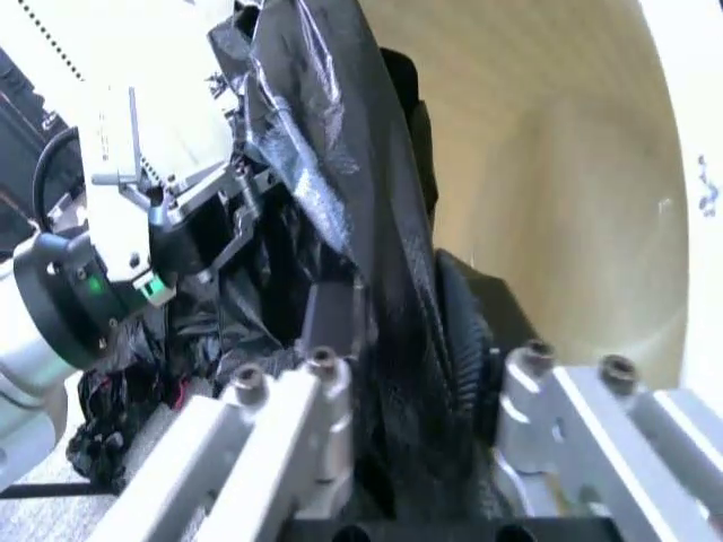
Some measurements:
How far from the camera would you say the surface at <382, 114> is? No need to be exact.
12 centimeters
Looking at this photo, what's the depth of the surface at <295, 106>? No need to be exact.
12 centimeters
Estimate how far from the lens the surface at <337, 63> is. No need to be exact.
11 centimeters
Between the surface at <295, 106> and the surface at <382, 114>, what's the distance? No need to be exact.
3 centimeters
